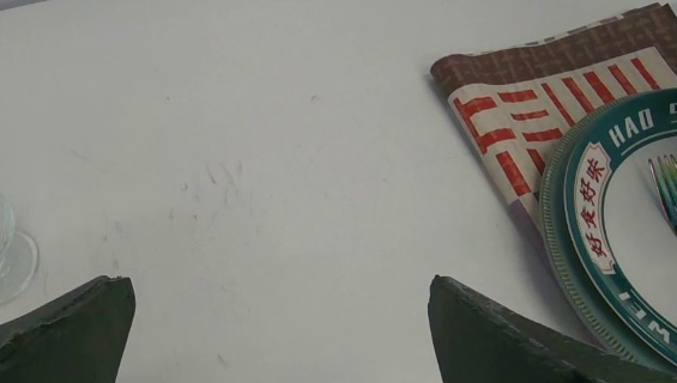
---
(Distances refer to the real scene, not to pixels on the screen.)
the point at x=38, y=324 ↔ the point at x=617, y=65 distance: 42.1 centimetres.
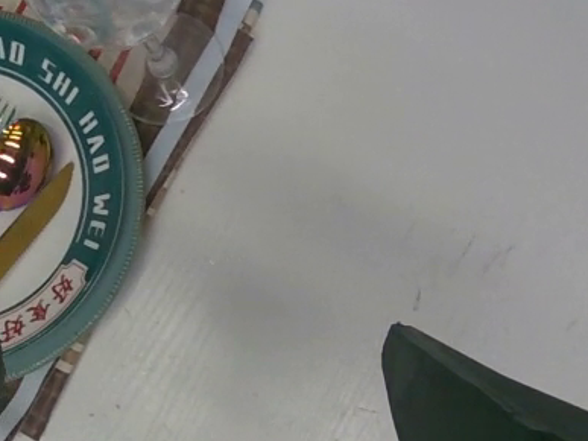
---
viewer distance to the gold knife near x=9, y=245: 35.1 centimetres.
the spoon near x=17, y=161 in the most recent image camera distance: 34.4 centimetres.
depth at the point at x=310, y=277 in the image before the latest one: 31.6 centimetres.
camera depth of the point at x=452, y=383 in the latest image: 11.4 centimetres.
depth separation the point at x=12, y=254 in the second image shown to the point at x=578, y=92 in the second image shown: 5.5 centimetres.
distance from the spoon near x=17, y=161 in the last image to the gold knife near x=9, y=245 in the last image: 4.8 centimetres.
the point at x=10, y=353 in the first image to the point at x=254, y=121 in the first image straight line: 30.7 centimetres.
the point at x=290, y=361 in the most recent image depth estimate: 37.7 centimetres.
